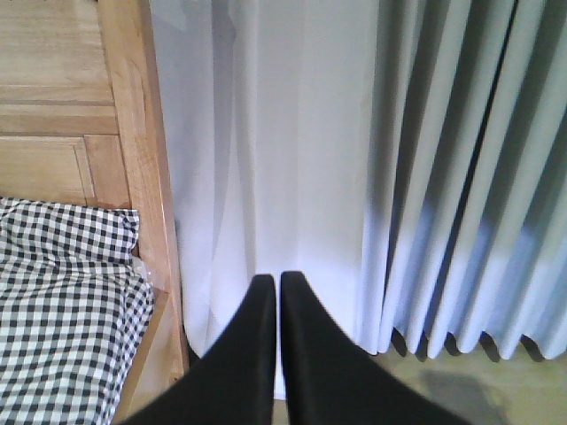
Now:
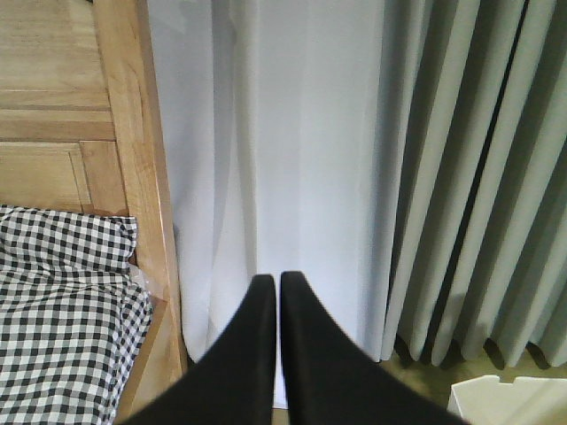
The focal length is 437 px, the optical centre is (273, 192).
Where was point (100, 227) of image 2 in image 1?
[104, 219]
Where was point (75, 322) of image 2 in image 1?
[80, 310]
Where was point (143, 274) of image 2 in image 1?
[146, 265]
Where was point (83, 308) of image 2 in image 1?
[88, 296]
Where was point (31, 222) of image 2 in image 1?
[37, 214]
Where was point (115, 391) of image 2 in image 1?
[119, 377]
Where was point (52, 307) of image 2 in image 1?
[58, 295]
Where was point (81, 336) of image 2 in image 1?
[86, 323]
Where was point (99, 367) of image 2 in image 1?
[104, 352]
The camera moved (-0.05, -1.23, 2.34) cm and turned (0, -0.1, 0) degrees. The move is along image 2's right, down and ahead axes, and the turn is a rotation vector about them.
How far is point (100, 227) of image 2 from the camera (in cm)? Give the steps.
Same point in image 1: (104, 219)
Lens distortion: small
With the camera's turn undone = (104, 219) rotated by (0, 0.1, 0) degrees = (105, 219)
Disparity in y = 219 − 227 = -8 px, too small to triangulate
Depth by eye ≈ 79.2 cm
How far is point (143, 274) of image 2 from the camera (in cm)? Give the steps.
Same point in image 1: (146, 265)
Lens distortion: small
With the camera's turn undone = (146, 265) rotated by (0, 0.1, 0) degrees = (147, 265)
Disparity in y = 265 − 274 = -9 px, too small to triangulate
Depth by eye ≈ 85.1 cm
